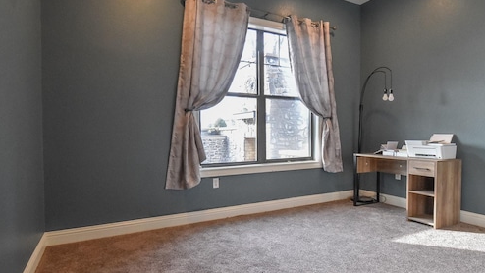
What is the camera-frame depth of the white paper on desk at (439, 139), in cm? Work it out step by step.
Edges: (429, 138), (453, 138)
Actual size parallel to the image plane ≈ 25.8 cm
Size in the image = 453 - 429 = 24 px
Focal length ≈ 300 px
Distance from the camera = focal length * actual size / size in the image = 300 * 25.8 / 24 = 322.5 cm
